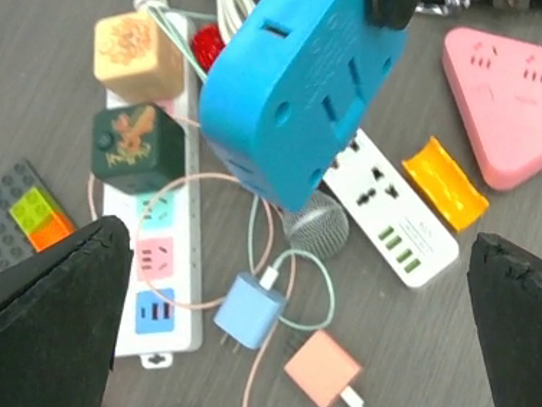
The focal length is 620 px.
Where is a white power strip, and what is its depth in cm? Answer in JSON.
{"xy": [411, 238], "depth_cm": 46.6}
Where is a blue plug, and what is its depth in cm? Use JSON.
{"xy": [304, 62], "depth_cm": 13.9}
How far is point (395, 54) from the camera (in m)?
0.178
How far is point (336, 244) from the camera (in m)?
0.477
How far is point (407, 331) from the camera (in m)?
0.476
